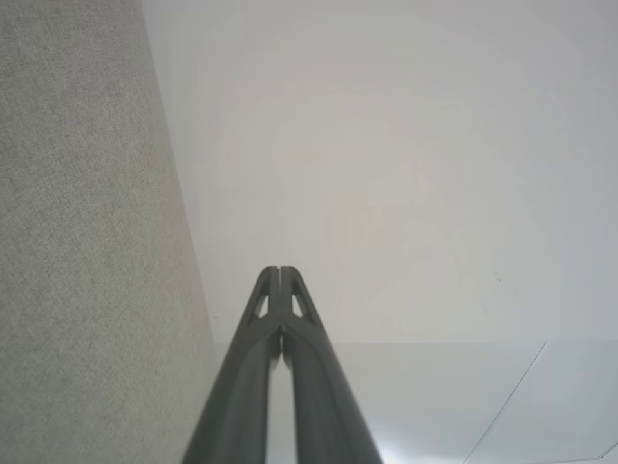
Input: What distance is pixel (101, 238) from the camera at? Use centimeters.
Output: About 21.3 centimeters.
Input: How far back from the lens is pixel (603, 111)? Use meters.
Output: 0.441 meters, roughly.
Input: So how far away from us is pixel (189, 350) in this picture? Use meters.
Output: It's 0.406 meters away.
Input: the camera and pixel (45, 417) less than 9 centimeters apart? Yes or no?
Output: No
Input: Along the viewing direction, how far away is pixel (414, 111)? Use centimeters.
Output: It's 44.2 centimeters away.
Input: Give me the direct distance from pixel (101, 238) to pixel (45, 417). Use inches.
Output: Looks like 4.5 inches.
